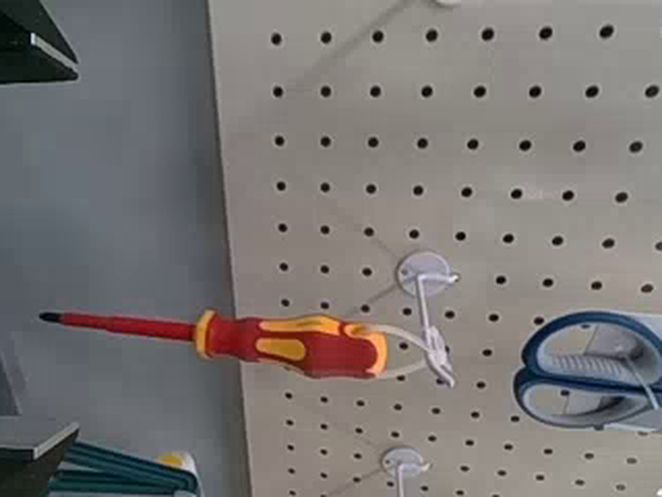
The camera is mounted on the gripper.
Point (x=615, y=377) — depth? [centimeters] It's 21.6 cm away.
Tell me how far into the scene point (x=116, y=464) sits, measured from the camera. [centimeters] It's 27.1 cm away.
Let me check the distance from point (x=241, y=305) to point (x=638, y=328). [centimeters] Estimated: 23.8 cm.
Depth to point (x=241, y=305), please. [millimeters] Close to 331 mm.
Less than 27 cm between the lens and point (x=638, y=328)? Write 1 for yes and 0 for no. 1
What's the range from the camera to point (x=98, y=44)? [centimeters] 29.2 cm, roughly.
